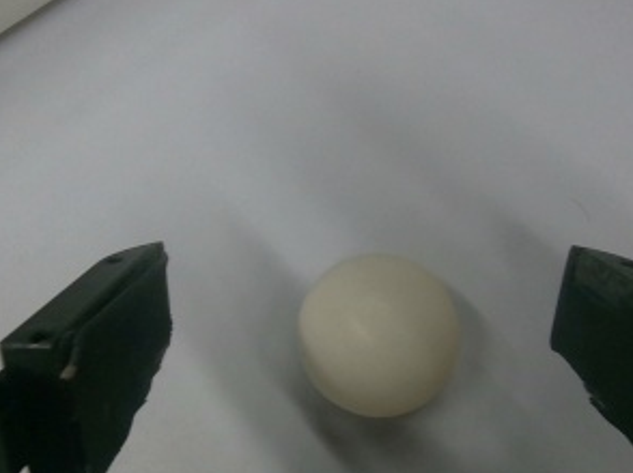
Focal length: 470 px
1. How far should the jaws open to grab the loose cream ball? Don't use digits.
Four centimetres
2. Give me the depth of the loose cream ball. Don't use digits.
Ten centimetres
